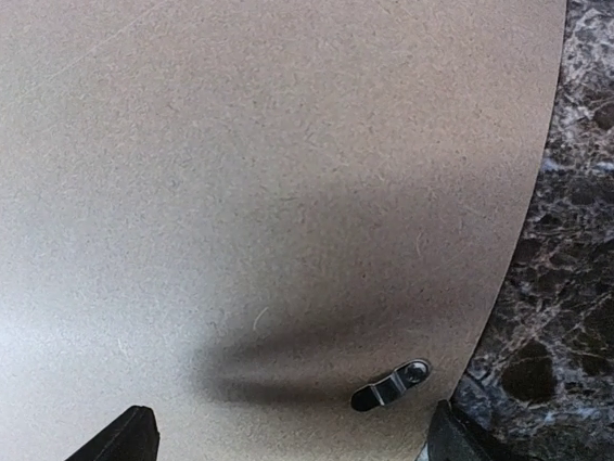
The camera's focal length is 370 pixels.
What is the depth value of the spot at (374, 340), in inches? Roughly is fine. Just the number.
4
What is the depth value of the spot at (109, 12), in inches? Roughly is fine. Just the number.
5
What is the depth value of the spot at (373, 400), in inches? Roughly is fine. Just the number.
4
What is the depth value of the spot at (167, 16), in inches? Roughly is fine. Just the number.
4
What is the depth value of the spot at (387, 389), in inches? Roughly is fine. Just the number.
4
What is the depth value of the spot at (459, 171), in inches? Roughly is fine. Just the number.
4
